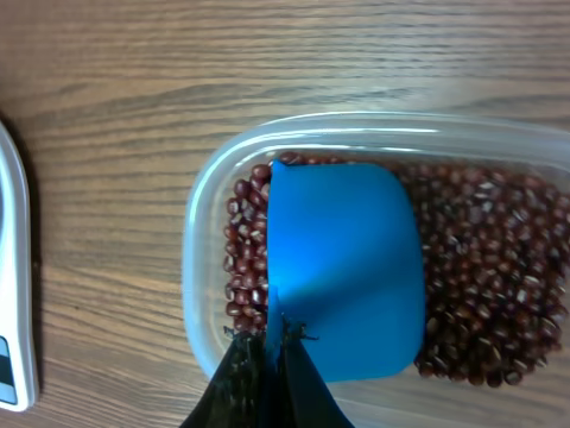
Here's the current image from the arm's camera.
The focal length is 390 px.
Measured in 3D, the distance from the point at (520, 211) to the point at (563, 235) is 17mm.
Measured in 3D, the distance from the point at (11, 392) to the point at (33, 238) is 109mm.
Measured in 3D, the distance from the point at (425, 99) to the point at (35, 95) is 238mm.
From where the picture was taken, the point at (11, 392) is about 261mm away.
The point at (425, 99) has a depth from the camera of 190mm.
